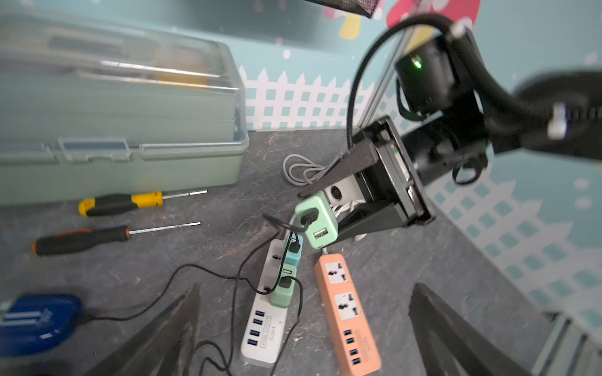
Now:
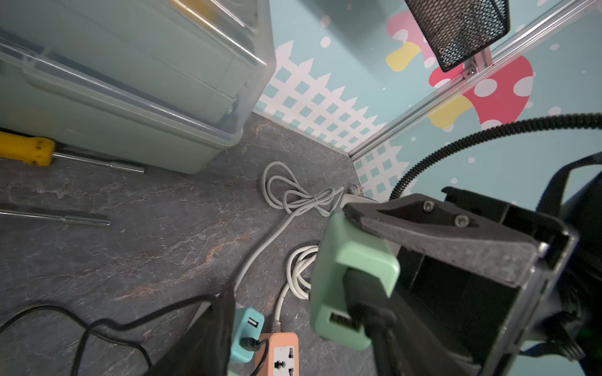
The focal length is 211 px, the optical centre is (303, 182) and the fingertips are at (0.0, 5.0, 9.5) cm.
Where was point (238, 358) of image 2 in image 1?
[291, 258]
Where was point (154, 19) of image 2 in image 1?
[178, 99]
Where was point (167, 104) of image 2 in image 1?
[202, 140]
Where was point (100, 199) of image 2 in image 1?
[191, 213]
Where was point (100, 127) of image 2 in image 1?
[177, 171]
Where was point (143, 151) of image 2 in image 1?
[202, 178]
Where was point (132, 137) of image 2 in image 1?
[193, 170]
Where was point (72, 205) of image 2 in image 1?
[180, 219]
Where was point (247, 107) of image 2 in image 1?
[243, 120]
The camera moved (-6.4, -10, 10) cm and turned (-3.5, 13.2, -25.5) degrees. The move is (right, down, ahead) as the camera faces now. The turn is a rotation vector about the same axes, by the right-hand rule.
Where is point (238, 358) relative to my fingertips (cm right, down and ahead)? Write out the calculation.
In image 1: (291, 258)
Lens distortion: small
Corrected for the turn = (291, 258) rotated by (3.5, -13.2, 25.5) degrees = (212, 224)
Shift in y = 224 - 358 = -134 px
Pixels from centre = 224 - 182 = 42 px
Depth = (focal length × move down - pixels from centre × move ahead) / shift = (211 × (-10) - 42 × 10) / (-134) = (-2110 - 420) / (-134) = -2530 / (-134) = 18.9 cm
Right of the camera ≈ -5.9 cm
Down from the camera ≈ 14.9 cm
From the fingertips = (right, down, depth) - fingertips = (-5.9, 14.9, 18.9) - (0.0, 5.0, 9.5) = (-5.9, 9.9, 9.4) cm
Would the fingertips close on that exact spot? no
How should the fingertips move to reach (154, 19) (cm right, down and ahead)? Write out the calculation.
In image 1: (178, 99)
Lens distortion: small, but non-square pixels can throw off triangulation
Depth ≈ 16.1 cm
Right of the camera ≈ -11.5 cm
Down from the camera ≈ -11.7 cm
From the fingertips = (right, down, depth) - fingertips = (-11.5, -11.7, 16.1) - (0.0, 5.0, 9.5) = (-11.5, -16.7, 6.6) cm
Would the fingertips close on that exact spot? no
